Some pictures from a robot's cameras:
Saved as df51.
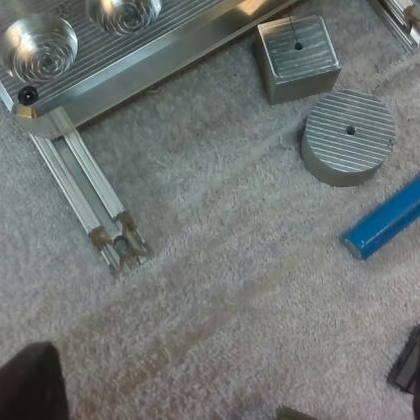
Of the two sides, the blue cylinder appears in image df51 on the right.
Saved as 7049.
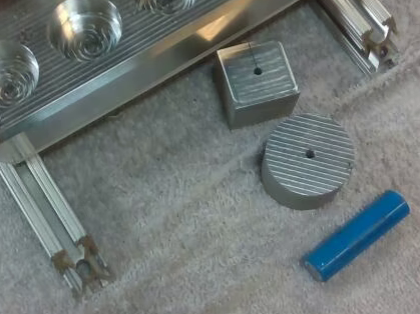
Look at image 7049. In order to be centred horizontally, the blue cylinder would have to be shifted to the left.
